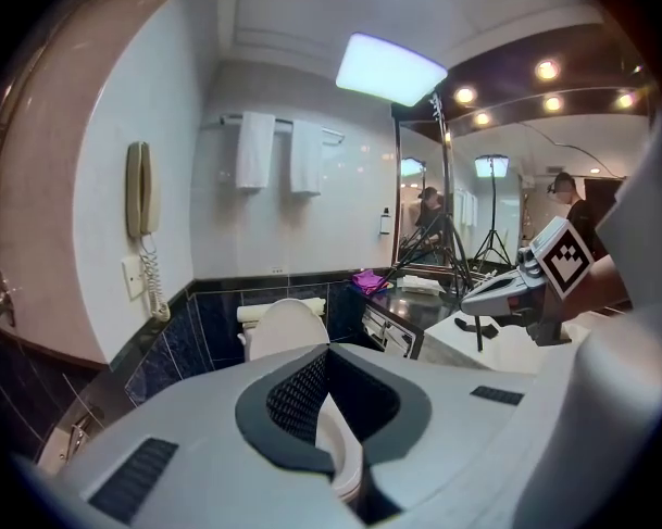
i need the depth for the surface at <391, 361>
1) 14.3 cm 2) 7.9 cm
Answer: 2)
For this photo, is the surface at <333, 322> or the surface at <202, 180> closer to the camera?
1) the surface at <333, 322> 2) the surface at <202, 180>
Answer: 2)
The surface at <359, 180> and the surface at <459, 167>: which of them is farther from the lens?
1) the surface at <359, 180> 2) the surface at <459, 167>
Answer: 2)
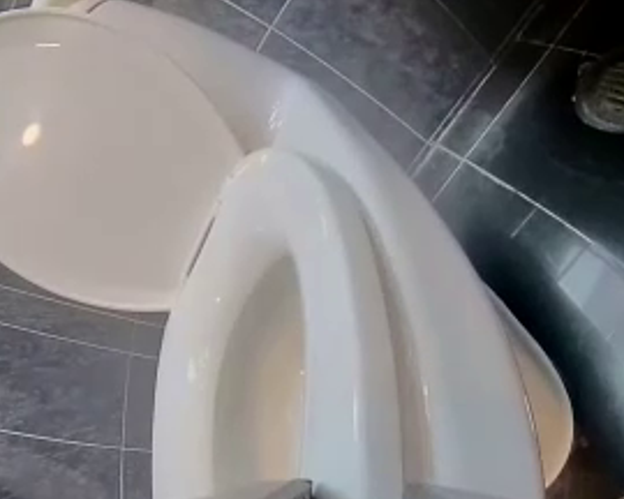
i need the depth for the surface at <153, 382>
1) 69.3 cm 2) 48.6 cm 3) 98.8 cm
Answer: 1)
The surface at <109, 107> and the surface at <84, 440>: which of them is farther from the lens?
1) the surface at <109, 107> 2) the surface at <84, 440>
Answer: 2)
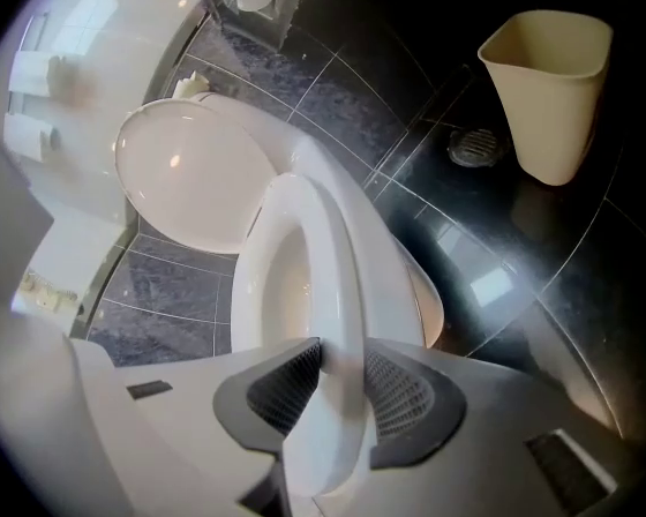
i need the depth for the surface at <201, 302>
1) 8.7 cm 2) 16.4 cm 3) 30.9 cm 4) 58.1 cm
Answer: 4)
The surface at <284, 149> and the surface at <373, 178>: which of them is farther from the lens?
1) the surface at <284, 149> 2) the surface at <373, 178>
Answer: 2)
